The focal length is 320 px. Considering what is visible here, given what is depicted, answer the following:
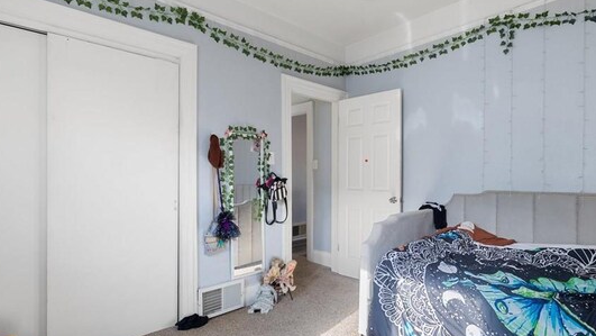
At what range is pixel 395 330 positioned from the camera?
1.85m

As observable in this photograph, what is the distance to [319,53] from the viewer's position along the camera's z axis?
3.53 metres

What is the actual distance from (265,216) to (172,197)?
85cm

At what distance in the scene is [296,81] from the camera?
329 centimetres

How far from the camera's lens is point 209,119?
268cm

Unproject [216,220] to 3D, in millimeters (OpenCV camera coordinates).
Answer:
(-656, 428, 2659)

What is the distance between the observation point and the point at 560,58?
227 cm

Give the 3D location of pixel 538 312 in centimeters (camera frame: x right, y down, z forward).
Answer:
(107, 64, 138)

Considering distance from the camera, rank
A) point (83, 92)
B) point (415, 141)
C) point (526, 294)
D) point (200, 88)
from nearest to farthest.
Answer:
1. point (526, 294)
2. point (83, 92)
3. point (200, 88)
4. point (415, 141)

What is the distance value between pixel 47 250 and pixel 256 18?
2362mm

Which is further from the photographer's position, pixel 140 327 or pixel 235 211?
pixel 235 211

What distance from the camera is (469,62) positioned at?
9.00 feet

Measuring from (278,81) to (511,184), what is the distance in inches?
87.2

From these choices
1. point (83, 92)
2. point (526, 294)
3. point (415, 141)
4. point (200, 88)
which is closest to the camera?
point (526, 294)

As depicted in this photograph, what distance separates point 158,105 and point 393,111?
2.11 metres

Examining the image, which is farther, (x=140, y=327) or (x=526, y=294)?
(x=140, y=327)

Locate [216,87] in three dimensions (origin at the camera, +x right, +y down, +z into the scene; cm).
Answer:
(-67, -66, 273)

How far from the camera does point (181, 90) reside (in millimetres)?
2549

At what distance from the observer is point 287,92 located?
10.6 feet

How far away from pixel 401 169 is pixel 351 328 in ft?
5.19

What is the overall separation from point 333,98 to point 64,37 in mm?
2432

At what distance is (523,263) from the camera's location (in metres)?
1.90

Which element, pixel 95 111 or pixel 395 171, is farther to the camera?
pixel 395 171
